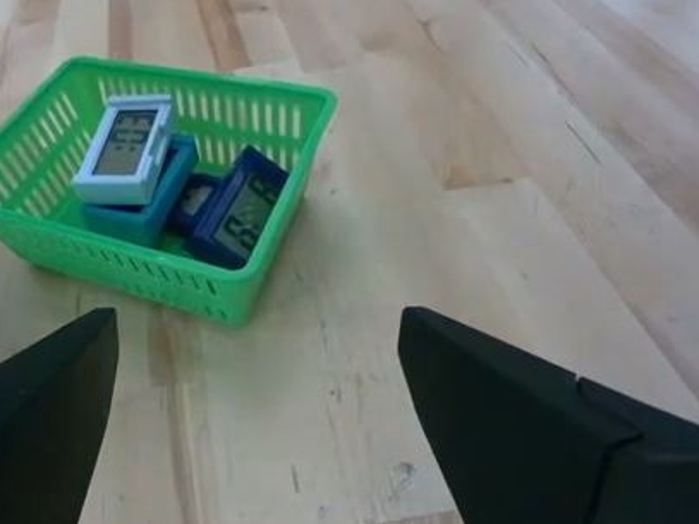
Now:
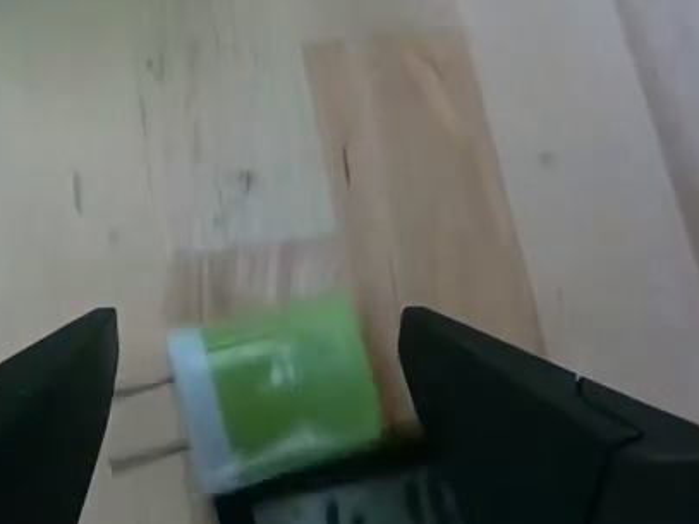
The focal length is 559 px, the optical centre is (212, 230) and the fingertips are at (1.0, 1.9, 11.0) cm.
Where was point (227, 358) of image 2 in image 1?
out of view
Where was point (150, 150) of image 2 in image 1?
[339, 450]
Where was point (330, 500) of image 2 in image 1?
out of view
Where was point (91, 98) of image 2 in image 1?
[298, 417]
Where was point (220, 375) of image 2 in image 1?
out of view
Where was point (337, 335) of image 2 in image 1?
out of view
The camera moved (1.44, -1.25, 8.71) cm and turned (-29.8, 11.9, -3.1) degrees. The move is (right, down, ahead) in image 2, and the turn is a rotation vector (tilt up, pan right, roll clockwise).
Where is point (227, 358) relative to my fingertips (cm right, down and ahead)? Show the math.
In image 1: out of view, so can't triangulate
Depth ≈ 9.5 cm
Right of the camera = (x - centre x) * depth / focal length = (227 - 212) * 9.5 / 559 = 0.3 cm
Down from the camera = (y - centre y) * depth / focal length = (358 - 230) * 9.5 / 559 = 2.2 cm
Offset = (right, down, depth) - fingertips = (0.3, 2.2, 9.5) - (1.0, 1.9, 11.0) = (-0.7, 0.3, -1.5) cm
Is that point where the fingertips would close? yes
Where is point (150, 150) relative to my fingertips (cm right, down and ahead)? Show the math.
In image 1: (339, 450)
Lens distortion: small
Without the rotation = (339, 450) rotated by (29.8, -11.9, 3.1) degrees = (211, 149)
Disparity in x = 211 - 150 = 61 px
Pixels from centre = 211 - 212 = -1 px
Depth = (focal length * move right - pixels from centre * move ahead) / disparity = (559 * 1.44 - (-1) * 8.71) / 61 = (804.96 - (-8.71)) / 61 = 813.67 / 61 = 13.3 cm
Right of the camera = (x - centre x) * depth / focal length = (150 - 212) * 13.3 / 559 = -1.5 cm
Down from the camera = (y - centre y) * depth / focal length = (150 - 230) * 13.3 / 559 = -1.9 cm
Offset = (right, down, depth) - fingertips = (-1.5, -1.9, 13.3) - (1.0, 1.9, 11.0) = (-2.5, -3.8, 2.3) cm
Is that point where the fingertips would close? no
